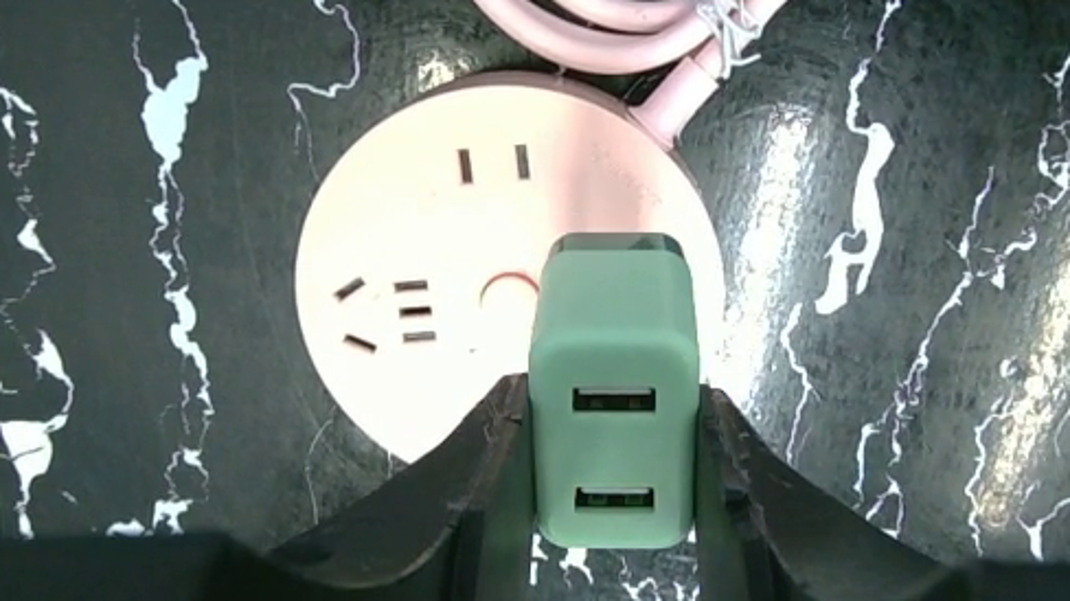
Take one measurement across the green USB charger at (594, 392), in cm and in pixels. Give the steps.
True size: about 2.6 cm
Edge pixels: (529, 392), (698, 392)
Size in the image = 698 - 529 = 169 px
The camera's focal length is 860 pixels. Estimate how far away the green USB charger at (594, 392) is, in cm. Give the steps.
Distance = focal length * true size / size in the image = 860 * 2.6 / 169 = 13.2 cm
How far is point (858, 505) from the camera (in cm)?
25.4
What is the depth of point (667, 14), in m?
0.20
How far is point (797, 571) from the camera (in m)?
0.07
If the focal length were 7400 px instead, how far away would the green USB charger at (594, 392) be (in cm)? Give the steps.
Distance = focal length * true size / size in the image = 7400 * 2.6 / 169 = 113.8 cm
